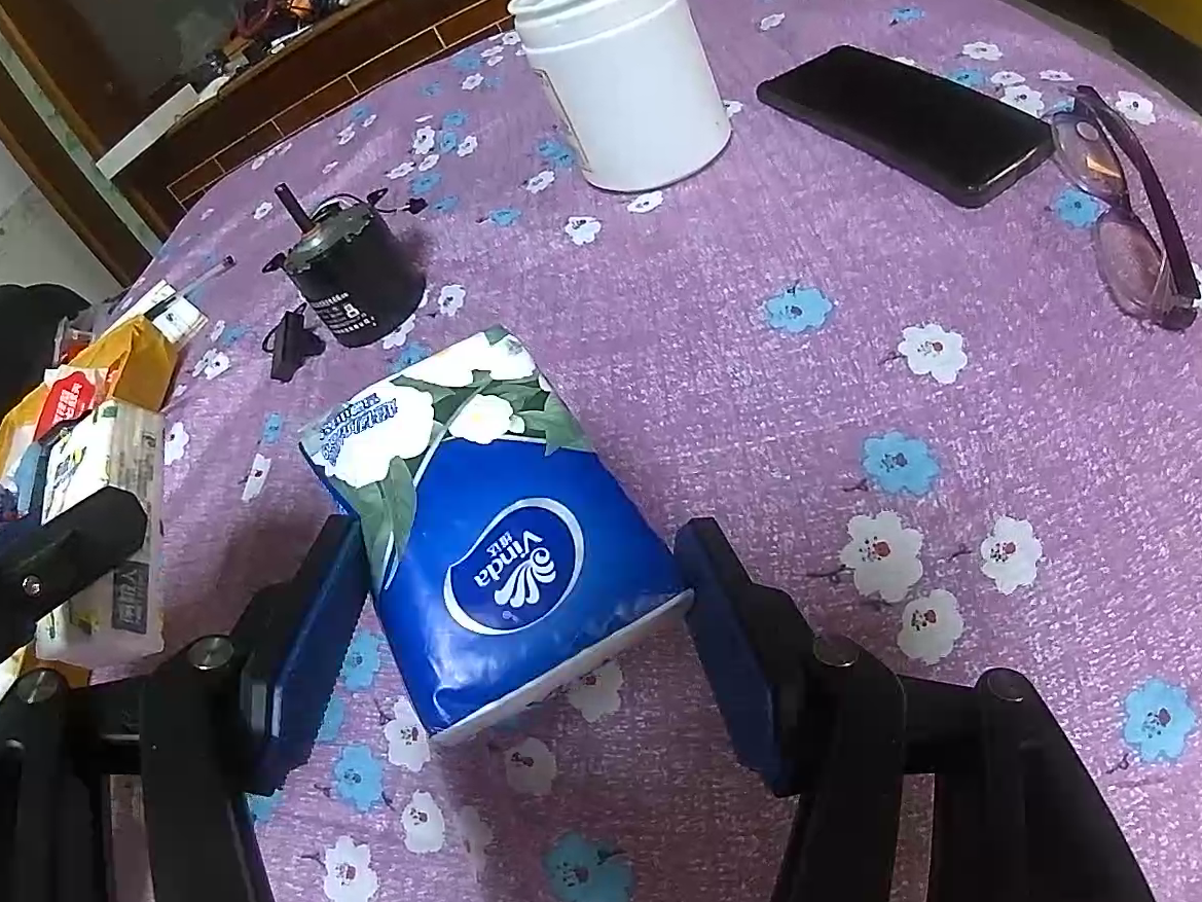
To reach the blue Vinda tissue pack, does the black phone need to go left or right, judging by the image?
Left

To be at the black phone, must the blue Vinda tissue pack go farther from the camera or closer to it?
Farther

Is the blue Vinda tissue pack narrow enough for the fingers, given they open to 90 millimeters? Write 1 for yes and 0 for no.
1

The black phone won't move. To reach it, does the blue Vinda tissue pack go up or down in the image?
Up

